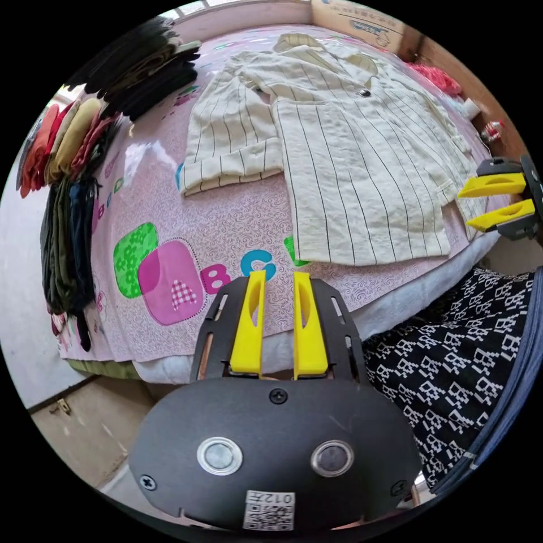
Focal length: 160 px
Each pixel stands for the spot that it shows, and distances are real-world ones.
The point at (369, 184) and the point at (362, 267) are 10.7 cm apart.
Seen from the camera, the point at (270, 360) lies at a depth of 18.7 cm.
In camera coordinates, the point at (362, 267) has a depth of 17.0 cm.
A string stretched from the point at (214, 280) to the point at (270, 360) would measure 12.5 cm.
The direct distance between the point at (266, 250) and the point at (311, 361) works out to 14.2 cm.
